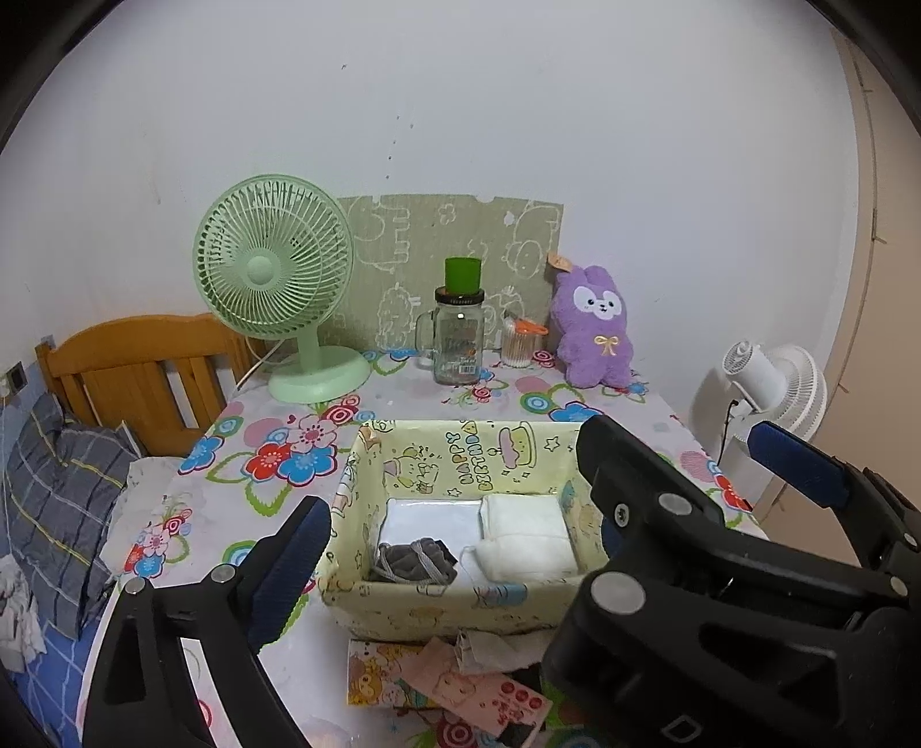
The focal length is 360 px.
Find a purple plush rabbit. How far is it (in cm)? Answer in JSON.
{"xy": [593, 325], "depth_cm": 52.1}
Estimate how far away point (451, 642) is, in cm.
19.4
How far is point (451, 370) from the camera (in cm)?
51.4
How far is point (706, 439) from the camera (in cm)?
84.4
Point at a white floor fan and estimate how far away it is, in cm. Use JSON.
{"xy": [766, 386], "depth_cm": 53.9}
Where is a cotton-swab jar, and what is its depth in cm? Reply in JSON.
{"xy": [521, 343], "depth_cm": 56.8}
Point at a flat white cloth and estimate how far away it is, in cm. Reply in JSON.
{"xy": [429, 515], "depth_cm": 30.7}
